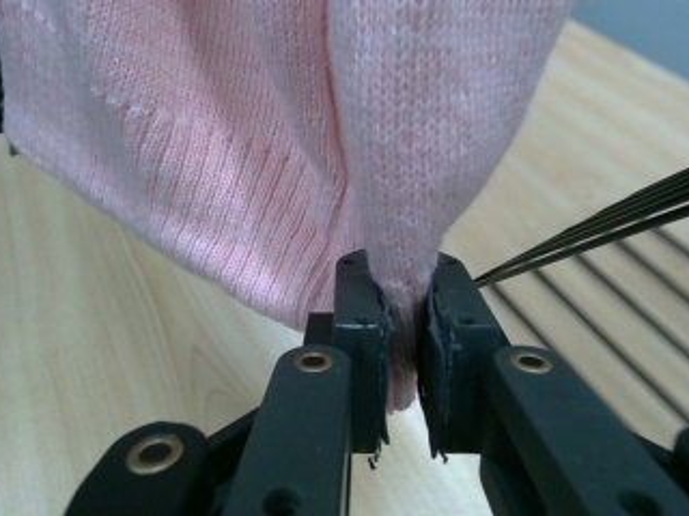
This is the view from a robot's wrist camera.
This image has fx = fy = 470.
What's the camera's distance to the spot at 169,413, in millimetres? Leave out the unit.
245
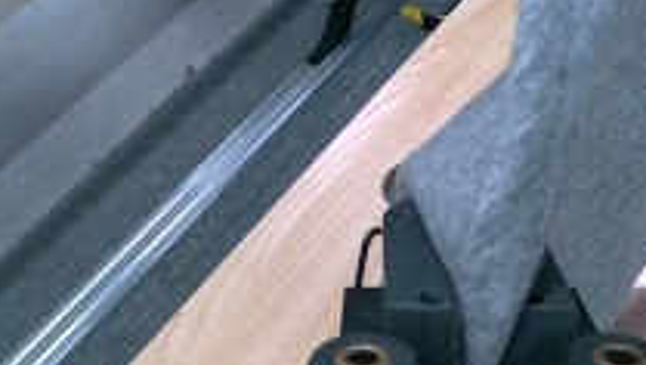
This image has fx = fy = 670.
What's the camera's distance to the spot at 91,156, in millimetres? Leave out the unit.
1486
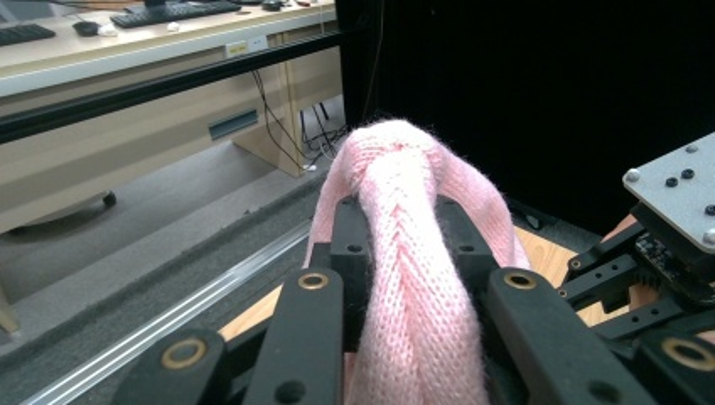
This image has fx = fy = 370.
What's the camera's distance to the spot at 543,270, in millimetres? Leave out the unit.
523
